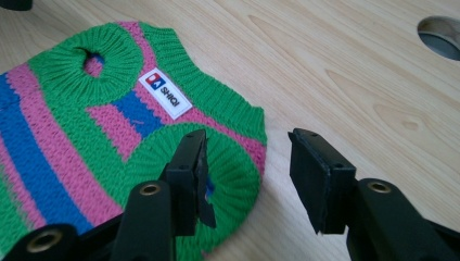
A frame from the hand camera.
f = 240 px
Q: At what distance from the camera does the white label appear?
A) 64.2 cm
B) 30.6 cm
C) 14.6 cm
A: C
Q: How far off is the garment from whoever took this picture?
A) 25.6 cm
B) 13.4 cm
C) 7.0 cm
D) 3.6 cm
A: B
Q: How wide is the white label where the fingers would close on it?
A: 1.5 cm
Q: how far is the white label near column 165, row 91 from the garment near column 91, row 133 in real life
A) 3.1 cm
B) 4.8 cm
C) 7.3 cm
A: B
